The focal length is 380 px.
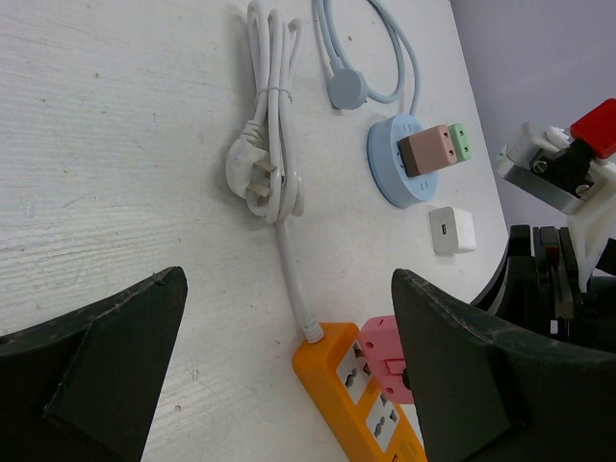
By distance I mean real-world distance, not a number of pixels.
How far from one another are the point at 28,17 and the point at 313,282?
24.2 cm

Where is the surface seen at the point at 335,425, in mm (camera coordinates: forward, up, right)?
(280, -143, 26)

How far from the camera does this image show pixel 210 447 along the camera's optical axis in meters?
0.221

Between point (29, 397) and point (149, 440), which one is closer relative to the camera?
point (29, 397)

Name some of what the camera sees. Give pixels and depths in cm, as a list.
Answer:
- blue hub (383, 188): 39.8 cm

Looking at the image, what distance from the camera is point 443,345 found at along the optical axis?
3.75 inches

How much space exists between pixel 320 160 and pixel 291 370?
0.591ft

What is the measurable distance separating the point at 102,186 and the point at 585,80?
0.762m

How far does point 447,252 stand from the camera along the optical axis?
18.22 inches

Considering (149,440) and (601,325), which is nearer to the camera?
(601,325)

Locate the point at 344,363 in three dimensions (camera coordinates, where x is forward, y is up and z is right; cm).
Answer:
(27.0, -9.2, 3.1)

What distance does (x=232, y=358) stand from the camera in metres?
0.242

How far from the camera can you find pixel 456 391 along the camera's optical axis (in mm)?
87

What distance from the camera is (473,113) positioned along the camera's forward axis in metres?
0.677

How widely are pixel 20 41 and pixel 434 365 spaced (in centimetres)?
23.9

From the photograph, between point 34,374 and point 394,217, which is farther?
point 394,217

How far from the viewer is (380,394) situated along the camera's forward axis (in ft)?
0.959

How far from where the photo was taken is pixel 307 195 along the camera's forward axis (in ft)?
1.051
